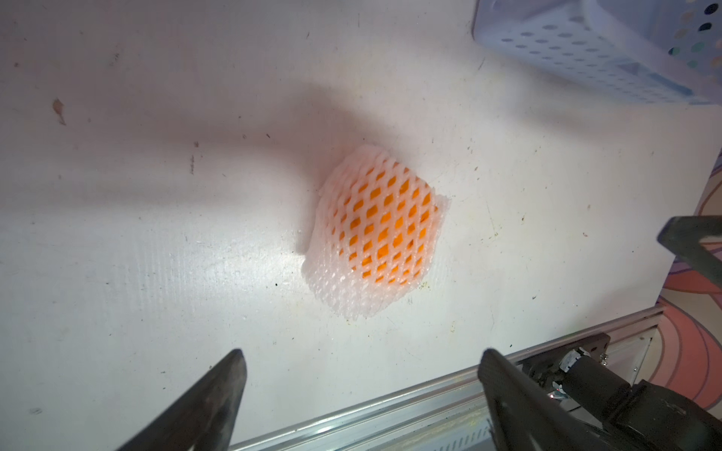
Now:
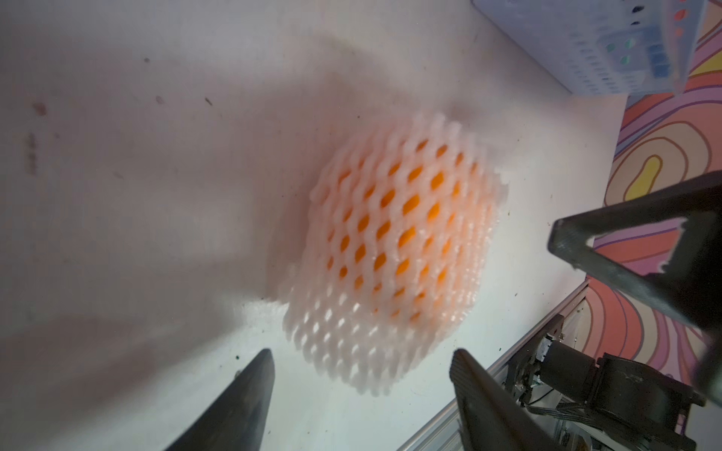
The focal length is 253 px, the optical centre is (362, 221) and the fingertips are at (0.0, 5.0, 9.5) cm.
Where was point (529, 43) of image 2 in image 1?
[542, 64]
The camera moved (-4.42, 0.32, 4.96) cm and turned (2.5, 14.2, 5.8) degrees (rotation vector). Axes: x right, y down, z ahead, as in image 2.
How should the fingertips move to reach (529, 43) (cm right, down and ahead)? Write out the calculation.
Match in image 1: (542, 64)
Lens distortion: small
With the camera's turn undone = (542, 64) rotated by (-2.5, -14.2, -5.8) degrees = (444, 84)
Disparity in x = 444 - 529 = -85 px
Pixels from centre = 444 - 362 = 82 px
Depth = (focal length * move right - pixels from centre * move ahead) / disparity = (253 * (-4.42) - 82 * 4.96) / (-85) = (-1118.26 - 406.72) / (-85) = -1524.98 / (-85) = 17.9 cm
Right of the camera: about 11.8 cm
Down from the camera: about -11.8 cm
Offset = (right, down, depth) - fingertips = (11.8, -11.8, 17.9) - (0.0, 5.0, 9.5) = (11.8, -16.8, 8.4) cm
Between the fingers? no
